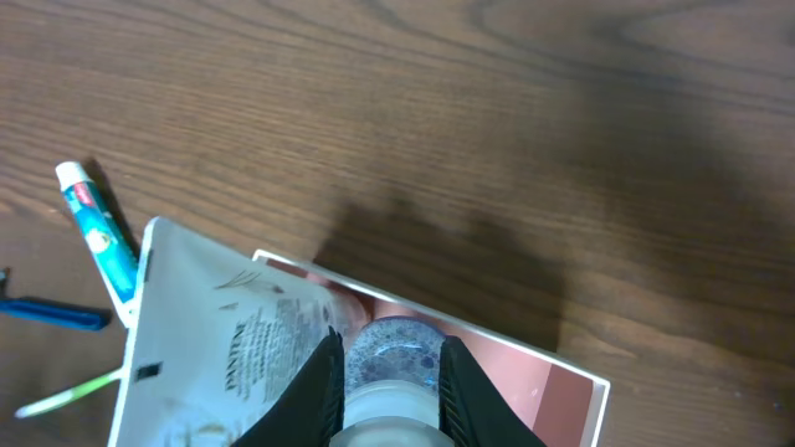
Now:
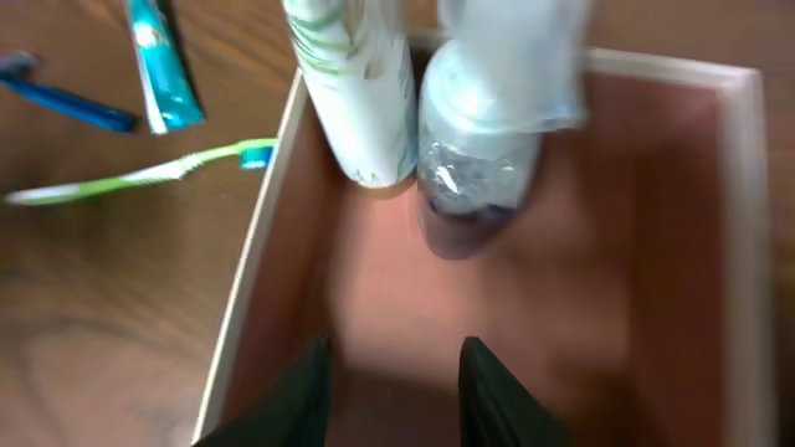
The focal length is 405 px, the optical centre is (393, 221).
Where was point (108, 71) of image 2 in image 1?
[72, 271]
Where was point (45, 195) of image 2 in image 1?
[46, 406]
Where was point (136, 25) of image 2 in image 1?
[86, 233]
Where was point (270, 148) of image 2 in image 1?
hidden
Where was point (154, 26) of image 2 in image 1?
[102, 230]
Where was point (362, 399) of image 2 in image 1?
out of view
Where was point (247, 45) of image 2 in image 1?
[187, 221]
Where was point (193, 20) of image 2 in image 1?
[134, 206]
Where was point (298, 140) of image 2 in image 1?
hidden
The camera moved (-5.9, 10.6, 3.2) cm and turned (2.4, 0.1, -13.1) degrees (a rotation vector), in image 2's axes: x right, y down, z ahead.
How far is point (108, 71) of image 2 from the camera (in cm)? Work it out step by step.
In image 1: (72, 271)
Lens distortion: small
Corrected for the turn = (72, 271) rotated by (-2.4, -0.1, 13.1) degrees = (65, 214)
Shift in y = 214 - 71 = 143 px
Pixels from centre = 214 - 221 = -7 px
Depth = (focal length × move down - pixels from centre × move ahead) / shift = (405 × 10.6 - (-7) × 3.2) / 143 = (4293 - (-22.4)) / 143 = 4315.4 / 143 = 30.2 cm
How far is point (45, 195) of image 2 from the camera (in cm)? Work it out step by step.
In image 1: (46, 406)
Lens distortion: small
Corrected for the turn = (46, 406) rotated by (-2.4, -0.1, 13.1) degrees = (4, 341)
Shift in y = 341 - 195 = 146 px
Pixels from centre = 341 - 221 = 120 px
Depth = (focal length × move down - pixels from centre × move ahead) / shift = (405 × 10.6 - 120 × 3.2) / 146 = (4293 - 384) / 146 = 3909 / 146 = 26.8 cm
